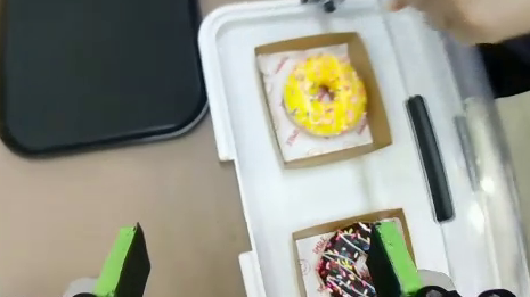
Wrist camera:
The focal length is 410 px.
Of the yellow donut and the black tray at 97,66, which is smaller once you account for perspective? -> The yellow donut.
To get to the black tray at 97,66, must the yellow donut move right or left in the picture? -> Left.
On the screen, to get to the black tray at 97,66, which vertical direction does the square brown cardboard holder at 376,116 need to take? -> Up.
If the square brown cardboard holder at 376,116 were picked up and set down at the black tray at 97,66, which way would it have moved across the image: left or right? -> Left.
